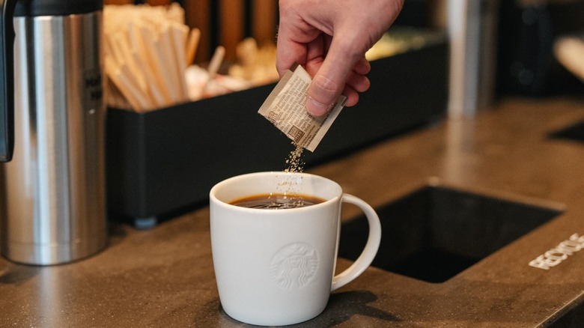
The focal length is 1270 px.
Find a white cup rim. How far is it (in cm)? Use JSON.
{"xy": [272, 174], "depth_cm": 91.4}
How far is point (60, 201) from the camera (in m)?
0.97
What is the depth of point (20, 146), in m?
0.96
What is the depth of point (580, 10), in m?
1.53
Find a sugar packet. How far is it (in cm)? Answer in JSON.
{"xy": [296, 109], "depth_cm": 88.5}
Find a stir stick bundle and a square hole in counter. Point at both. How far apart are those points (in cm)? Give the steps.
Stir stick bundle: at (147, 55), depth: about 107.5 cm
Square hole in counter: at (442, 231), depth: about 116.6 cm
Offset across the image: about 30.1 cm
Depth offset = 116.6 - 107.5 = 9.1 cm
Straight-line distance = sqrt(offset across the image^2 + depth offset^2) = sqrt(30.1^2 + 9.1^2) = 31.4 cm
